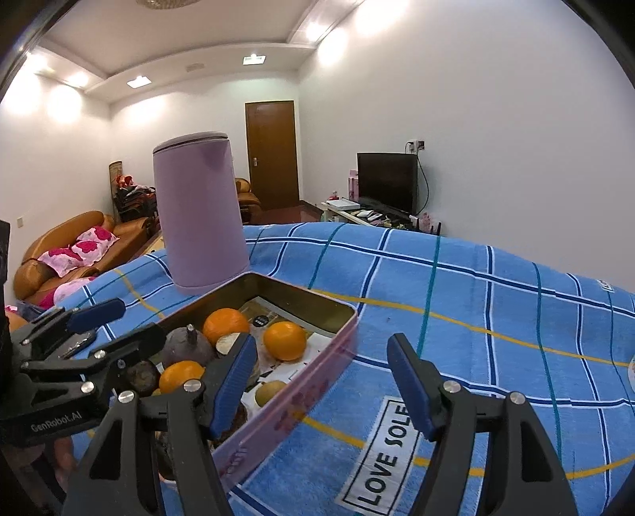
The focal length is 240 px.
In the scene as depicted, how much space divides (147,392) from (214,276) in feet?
0.676

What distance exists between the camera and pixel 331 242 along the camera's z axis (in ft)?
1.170

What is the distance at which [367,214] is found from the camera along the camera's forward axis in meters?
1.957

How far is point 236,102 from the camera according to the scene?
3262 mm

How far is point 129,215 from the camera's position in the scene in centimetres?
284.7

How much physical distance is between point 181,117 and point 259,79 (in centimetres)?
151.2

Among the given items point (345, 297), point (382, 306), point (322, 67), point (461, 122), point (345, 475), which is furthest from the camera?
point (322, 67)

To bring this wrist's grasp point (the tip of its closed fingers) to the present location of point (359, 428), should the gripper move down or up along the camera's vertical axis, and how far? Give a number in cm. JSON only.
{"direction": "down", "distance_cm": 7.6}

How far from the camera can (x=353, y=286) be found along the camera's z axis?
11.75 inches

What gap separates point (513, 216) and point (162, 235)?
4.705ft

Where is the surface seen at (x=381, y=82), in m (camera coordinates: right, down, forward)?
(0.538, -1.674, 1.603)

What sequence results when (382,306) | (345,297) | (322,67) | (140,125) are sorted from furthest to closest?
1. (140,125)
2. (322,67)
3. (345,297)
4. (382,306)

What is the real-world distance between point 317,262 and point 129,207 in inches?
156.58

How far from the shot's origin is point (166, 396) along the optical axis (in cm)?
6.8

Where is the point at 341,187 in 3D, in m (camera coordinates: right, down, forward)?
(0.257, -1.043, 2.805)

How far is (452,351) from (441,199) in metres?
1.531

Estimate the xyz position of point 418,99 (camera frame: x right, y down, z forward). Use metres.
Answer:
(0.708, -1.265, 1.331)

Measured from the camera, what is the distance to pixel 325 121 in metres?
2.806

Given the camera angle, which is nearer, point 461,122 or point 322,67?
point 461,122

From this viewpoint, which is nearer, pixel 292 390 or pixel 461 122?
pixel 292 390

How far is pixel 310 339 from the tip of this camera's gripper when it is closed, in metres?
0.112

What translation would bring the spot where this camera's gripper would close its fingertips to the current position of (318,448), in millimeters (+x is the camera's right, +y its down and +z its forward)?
(-2, 84, 8)

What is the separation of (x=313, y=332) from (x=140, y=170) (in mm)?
4594

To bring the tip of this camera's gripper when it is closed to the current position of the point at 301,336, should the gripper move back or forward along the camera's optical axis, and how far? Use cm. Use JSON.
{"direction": "forward", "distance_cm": 7.9}

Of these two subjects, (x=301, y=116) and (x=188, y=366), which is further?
(x=301, y=116)

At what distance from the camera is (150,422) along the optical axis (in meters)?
0.057

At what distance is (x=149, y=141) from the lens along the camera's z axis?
2951 millimetres
